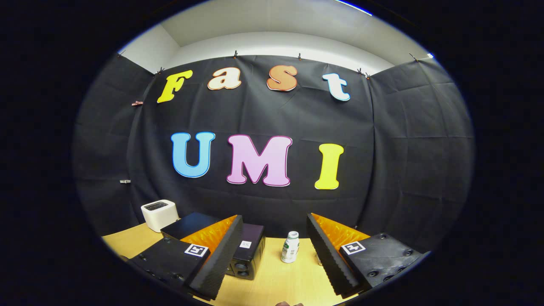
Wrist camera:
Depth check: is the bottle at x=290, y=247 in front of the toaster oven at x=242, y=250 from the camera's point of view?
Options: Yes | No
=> No
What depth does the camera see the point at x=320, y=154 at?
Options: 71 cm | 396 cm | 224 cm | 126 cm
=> 71 cm
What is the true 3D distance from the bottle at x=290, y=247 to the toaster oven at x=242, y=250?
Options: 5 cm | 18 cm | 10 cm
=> 18 cm
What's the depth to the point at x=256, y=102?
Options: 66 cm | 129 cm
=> 66 cm
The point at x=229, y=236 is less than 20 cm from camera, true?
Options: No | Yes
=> Yes
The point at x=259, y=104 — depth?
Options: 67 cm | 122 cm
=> 67 cm
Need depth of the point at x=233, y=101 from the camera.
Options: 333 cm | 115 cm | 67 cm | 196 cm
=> 67 cm
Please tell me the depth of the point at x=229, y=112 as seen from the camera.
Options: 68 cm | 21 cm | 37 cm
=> 68 cm
